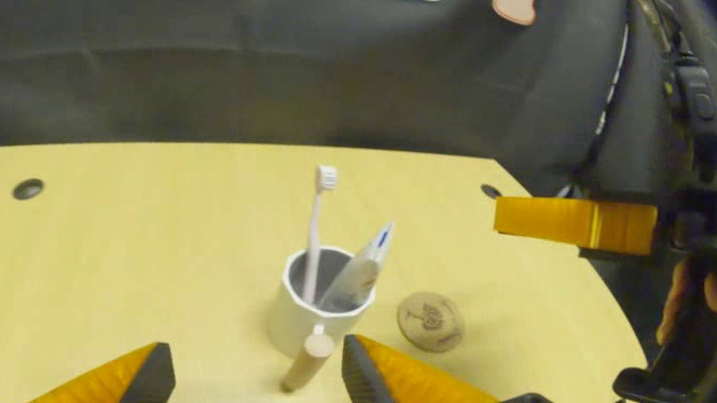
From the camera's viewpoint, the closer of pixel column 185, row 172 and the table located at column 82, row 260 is the table located at column 82, row 260.
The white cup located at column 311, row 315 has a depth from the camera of 25.7cm.
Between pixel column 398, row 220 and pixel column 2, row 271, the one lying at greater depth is pixel column 398, row 220.
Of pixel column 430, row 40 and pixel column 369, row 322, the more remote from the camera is pixel column 430, row 40.
